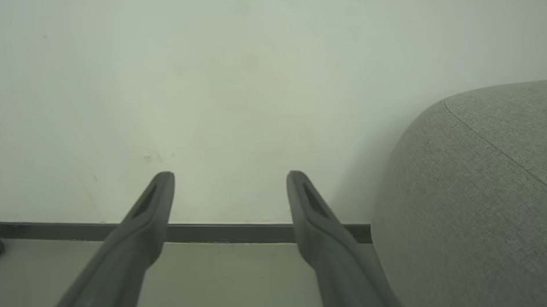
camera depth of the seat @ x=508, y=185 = 21.4 cm
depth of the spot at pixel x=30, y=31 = 35.9 cm
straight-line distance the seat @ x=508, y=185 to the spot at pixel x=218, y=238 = 45.5 cm
